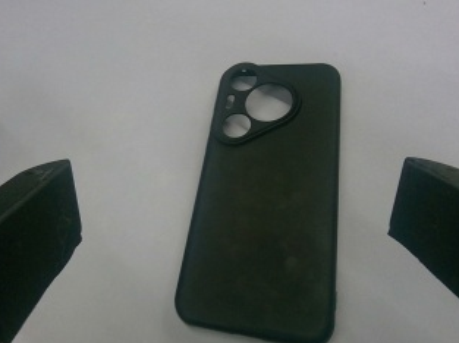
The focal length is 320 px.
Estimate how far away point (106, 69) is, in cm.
26.5
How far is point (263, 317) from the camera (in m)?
0.147
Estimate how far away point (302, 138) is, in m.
0.183
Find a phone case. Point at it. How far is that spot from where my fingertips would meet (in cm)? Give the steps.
Where the fingertips would meet: at (237, 194), depth ~ 11.2 cm
Phone case: at (264, 213), depth ~ 16.9 cm
Forward = object depth - fingertip depth = 16.9 - 11.2 = 5.7 cm
Right of the fingertips ~ 1.9 cm
Down from the fingertips ~ 1.3 cm
Straight-line distance = sqrt(forward**2 + right**2 + down**2) = sqrt(5.7**2 + 1.9**2 + 1.3**2) = 6.1 cm
